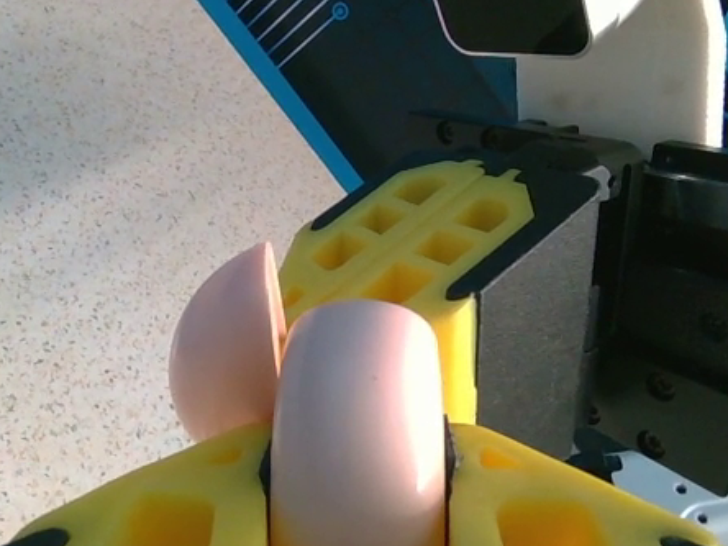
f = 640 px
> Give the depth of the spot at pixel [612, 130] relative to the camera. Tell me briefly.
Approximately 150 mm.
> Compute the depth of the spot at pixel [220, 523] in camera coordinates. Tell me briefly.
It's about 66 mm away.
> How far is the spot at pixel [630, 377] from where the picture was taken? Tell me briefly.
About 143 mm from the camera.
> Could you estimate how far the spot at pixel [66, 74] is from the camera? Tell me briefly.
It's 433 mm away.
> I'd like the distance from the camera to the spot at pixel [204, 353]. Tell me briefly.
Its depth is about 94 mm.
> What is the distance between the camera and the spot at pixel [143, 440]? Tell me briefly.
About 352 mm.
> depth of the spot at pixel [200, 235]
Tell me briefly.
Its depth is about 463 mm.
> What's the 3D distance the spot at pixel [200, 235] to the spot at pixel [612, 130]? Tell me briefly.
Roughly 360 mm.
